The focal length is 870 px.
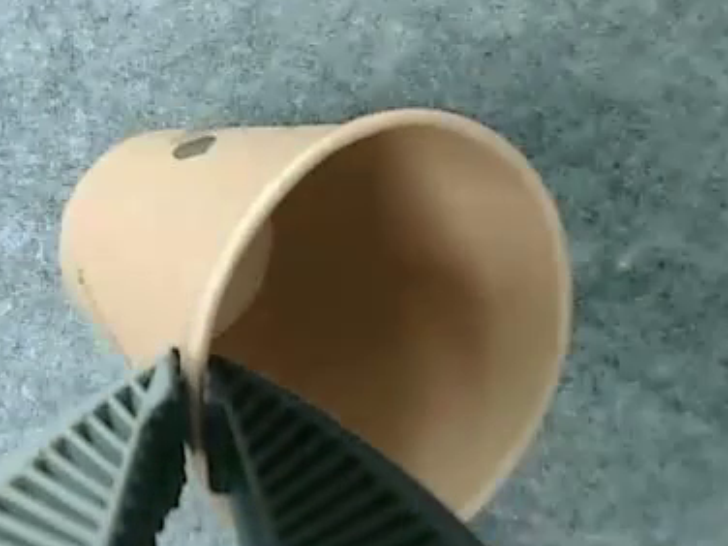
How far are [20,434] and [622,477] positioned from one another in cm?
14.7

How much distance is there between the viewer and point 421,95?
0.21 m

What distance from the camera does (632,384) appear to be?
0.676ft

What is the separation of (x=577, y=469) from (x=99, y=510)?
0.14m

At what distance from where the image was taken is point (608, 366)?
206 millimetres

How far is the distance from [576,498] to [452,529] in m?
0.13

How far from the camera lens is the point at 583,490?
208 millimetres

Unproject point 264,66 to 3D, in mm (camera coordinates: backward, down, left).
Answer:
(-210, -50, 24)

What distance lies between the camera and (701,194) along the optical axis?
20.3 cm

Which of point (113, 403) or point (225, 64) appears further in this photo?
point (225, 64)

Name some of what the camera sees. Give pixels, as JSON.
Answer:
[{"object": "plain paper cup", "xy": [337, 291]}]

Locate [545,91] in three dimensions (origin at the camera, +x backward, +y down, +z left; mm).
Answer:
(-205, -42, -41)

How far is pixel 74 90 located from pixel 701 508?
178mm

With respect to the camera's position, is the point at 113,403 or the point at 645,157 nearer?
the point at 113,403

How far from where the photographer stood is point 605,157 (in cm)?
20.4

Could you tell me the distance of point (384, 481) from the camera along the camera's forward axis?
3.81 inches

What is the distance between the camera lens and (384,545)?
0.292ft
